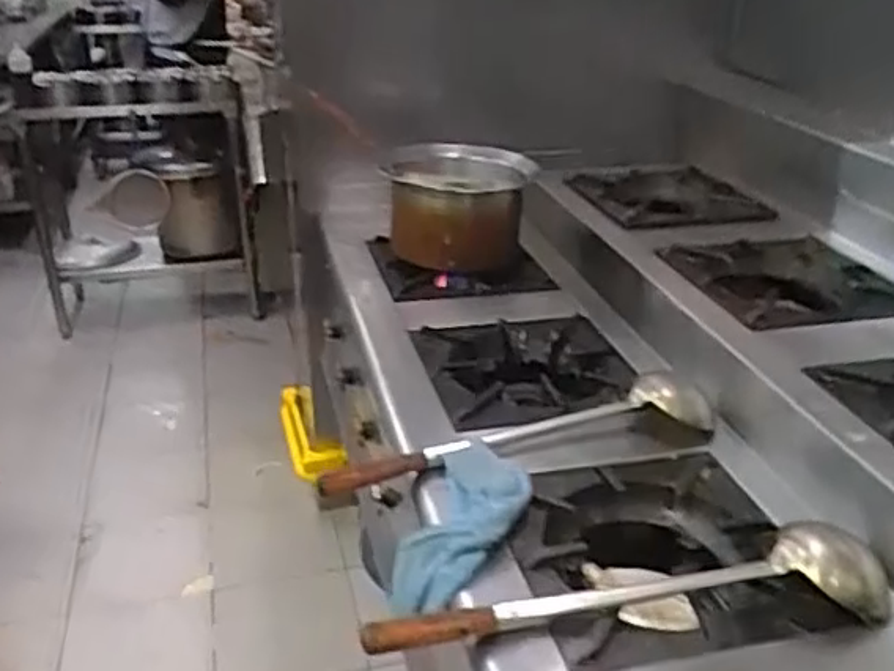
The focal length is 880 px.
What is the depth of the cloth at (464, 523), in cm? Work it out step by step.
Edge pixels: (509, 459), (393, 613)
True size ≈ 21.3 cm
Size in pixels = sqrt((509 - 393)^2 + (613 - 459)^2) = 193 px
Depth = focal length * true size / size in pixels = 880 * 21.3 / 193 = 97.1 cm
